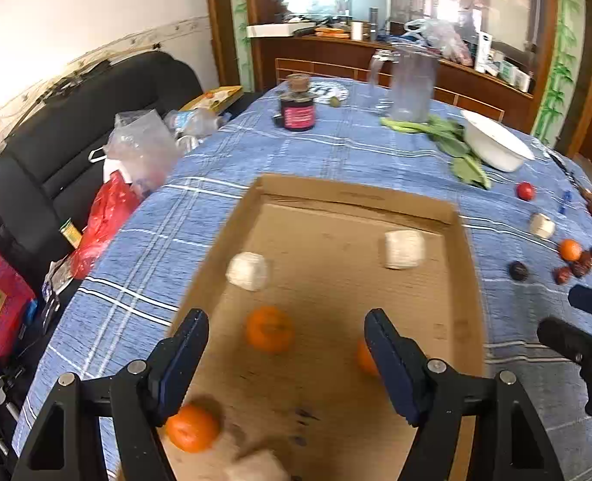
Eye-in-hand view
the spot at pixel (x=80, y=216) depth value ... 69.1 cm.
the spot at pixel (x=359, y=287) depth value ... 21.1 cm.
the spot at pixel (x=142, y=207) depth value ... 27.8 cm.
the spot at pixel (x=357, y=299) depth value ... 20.4 cm.
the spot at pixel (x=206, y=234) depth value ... 25.4 cm.
